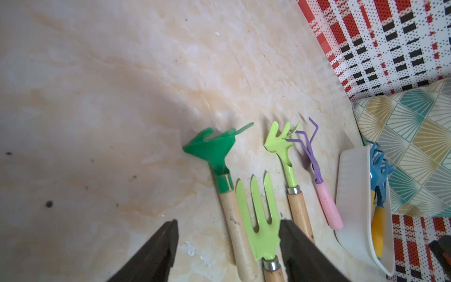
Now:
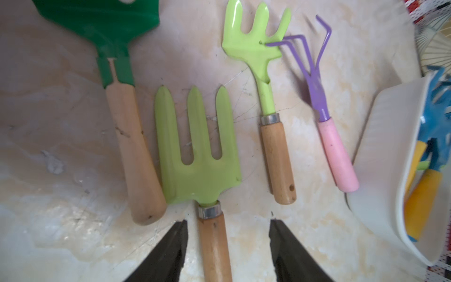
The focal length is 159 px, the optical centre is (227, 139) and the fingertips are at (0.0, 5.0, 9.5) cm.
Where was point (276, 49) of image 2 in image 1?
[291, 142]
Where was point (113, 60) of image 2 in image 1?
[227, 175]
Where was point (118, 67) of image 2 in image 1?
[229, 180]
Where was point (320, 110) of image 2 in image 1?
[317, 177]
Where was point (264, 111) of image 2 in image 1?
[289, 184]
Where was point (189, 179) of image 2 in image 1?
[258, 242]
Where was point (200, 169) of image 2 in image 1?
[263, 233]
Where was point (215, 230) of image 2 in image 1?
[280, 277]
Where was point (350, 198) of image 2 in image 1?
[337, 233]
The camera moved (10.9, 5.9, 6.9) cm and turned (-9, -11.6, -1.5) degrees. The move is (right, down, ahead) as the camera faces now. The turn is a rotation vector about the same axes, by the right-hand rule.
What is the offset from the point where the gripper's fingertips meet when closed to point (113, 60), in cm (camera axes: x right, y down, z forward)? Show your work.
Match in image 1: (227, 175)
Lens distortion: small
Without the rotation = (227, 175) rotated by (9, 11.6, 1.5) degrees = (259, 150)
Parallax in x = 259 − 113 = 146 px
Pixels from centre = 259 − 227 = 32 px
Depth = (focal length × move right − pixels from centre × move ahead) / parallax = (159 × 10.9 − 32 × 6.9) / 146 = (1733.1 − 220.8) / 146 = 1512.3 / 146 = 10.4 cm
Right of the camera ≈ -7.6 cm
Down from the camera ≈ -4.8 cm
Offset = (right, down, depth) − fingertips = (-7.6, -4.8, 10.4) − (0.0, 5.0, 9.5) = (-7.6, -9.8, 0.9) cm
Would closing now pinch that exact spot? no
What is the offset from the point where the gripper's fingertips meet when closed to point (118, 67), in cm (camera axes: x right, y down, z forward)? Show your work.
Match in image 1: (229, 180)
Lens distortion: small
Without the rotation = (229, 180) rotated by (9, 11.6, 1.5) degrees = (261, 155)
Parallax in x = 261 − 118 = 143 px
Pixels from centre = 261 − 227 = 34 px
Depth = (focal length × move right − pixels from centre × move ahead) / parallax = (159 × 10.9 − 34 × 6.9) / 143 = (1733.1 − 234.6) / 143 = 1498.5 / 143 = 10.5 cm
Right of the camera ≈ -7.3 cm
Down from the camera ≈ -4.5 cm
Offset = (right, down, depth) − fingertips = (-7.3, -4.5, 10.5) − (0.0, 5.0, 9.5) = (-7.3, -9.5, 1.0) cm
Would closing now pinch that exact spot? no
